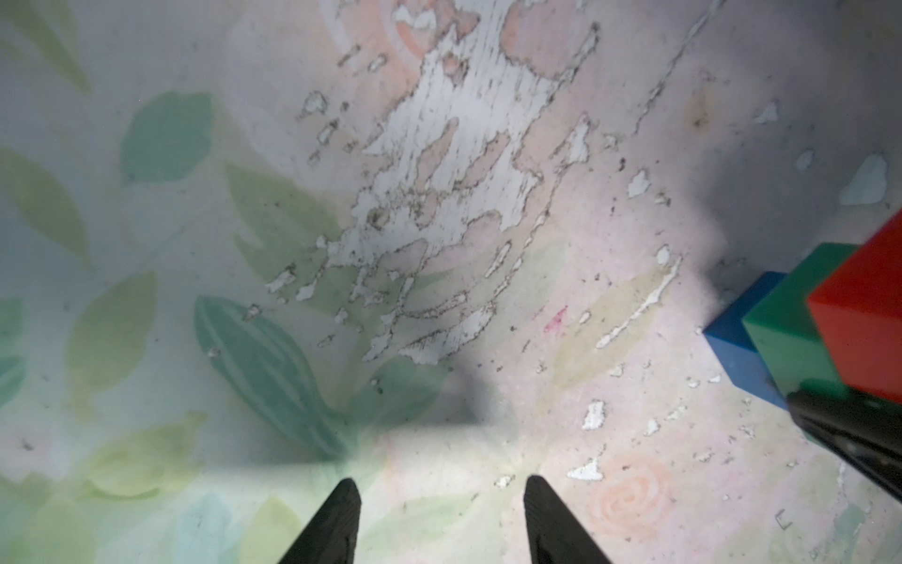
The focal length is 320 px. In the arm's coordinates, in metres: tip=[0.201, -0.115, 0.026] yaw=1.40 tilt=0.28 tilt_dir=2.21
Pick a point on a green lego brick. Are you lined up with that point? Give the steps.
Green lego brick: at (781, 327)
Where the gripper would land: (432, 445)
Error right in the image ≈ 0.096 m
Error up in the image ≈ 0.043 m
Image right, in the arm's axes = (cos(yaw), sin(yaw)) = (cos(1.40), sin(1.40)) = (0.170, 0.985)
Image up, in the arm's axes = (-sin(yaw), cos(yaw)) = (-0.985, 0.170)
Move = error right × image right + error up × image up = 0.096 × (0.170, 0.985) + 0.043 × (-0.985, 0.170) = (-0.026, 0.102) m
Goal = tip + move = (0.201, -0.115) + (-0.026, 0.102) = (0.175, -0.013) m
Distance to move = √((-0.026)² + 0.102²) = 0.105 m
Lined up (within 0.02 m)? 0.105 ≥ 0.02, so no
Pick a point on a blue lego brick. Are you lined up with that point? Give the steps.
Blue lego brick: at (734, 349)
Where the gripper would land: (432, 445)
Error right in the image ≈ 0.107 m
Error up in the image ≈ 0.029 m
Image right, in the arm's axes = (cos(yaw), sin(yaw)) = (cos(1.40), sin(1.40)) = (0.170, 0.985)
Image up, in the arm's axes = (-sin(yaw), cos(yaw)) = (-0.985, 0.170)
Move = error right × image right + error up × image up = 0.107 × (0.170, 0.985) + 0.029 × (-0.985, 0.170) = (-0.010, 0.110) m
Goal = tip + move = (0.201, -0.115) + (-0.010, 0.110) = (0.191, -0.005) m
Distance to move = √((-0.010)² + 0.110²) = 0.110 m
Lined up (within 0.02 m)? 0.110 ≥ 0.02, so no
